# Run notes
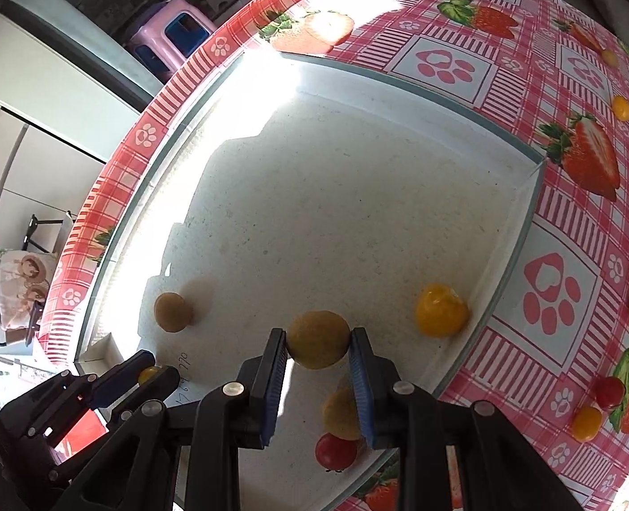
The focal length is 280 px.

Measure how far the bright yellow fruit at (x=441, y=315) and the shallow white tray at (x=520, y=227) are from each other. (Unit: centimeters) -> Roughly 5.5 cm.
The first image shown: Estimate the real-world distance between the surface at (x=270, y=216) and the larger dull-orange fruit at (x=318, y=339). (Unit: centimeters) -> I get 8.1 cm.
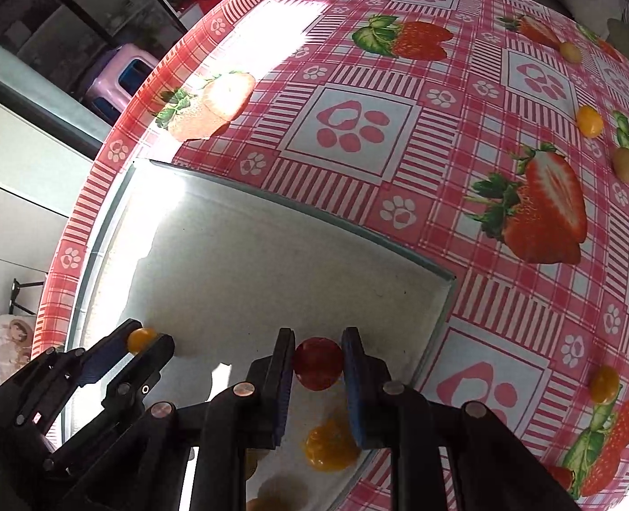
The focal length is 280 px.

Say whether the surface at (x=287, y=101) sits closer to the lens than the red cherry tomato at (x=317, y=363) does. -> No.
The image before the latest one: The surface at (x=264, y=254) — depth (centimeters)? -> I'd say 15.5 cm.
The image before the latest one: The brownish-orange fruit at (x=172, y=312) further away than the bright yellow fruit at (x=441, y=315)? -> Yes.
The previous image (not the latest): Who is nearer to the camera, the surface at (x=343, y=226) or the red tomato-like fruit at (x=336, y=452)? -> The red tomato-like fruit at (x=336, y=452) is nearer the lens.
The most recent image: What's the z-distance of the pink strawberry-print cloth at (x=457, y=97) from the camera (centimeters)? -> About 14.5 cm from the camera.
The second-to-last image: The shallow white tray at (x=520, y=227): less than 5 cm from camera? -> No.
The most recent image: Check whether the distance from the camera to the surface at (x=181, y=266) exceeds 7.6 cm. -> Yes.
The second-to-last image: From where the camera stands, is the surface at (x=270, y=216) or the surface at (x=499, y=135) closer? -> The closer one is the surface at (x=499, y=135).
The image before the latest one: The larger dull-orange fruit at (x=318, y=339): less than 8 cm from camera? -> No.
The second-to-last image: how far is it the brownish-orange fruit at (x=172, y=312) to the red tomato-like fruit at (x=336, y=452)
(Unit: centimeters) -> About 12.1 cm.
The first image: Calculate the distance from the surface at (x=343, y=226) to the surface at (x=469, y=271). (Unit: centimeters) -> Somewhere around 7.1 cm.
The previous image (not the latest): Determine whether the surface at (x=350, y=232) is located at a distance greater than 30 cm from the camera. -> No.
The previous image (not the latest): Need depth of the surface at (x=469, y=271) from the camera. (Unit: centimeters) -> I'd say 12.4 cm.
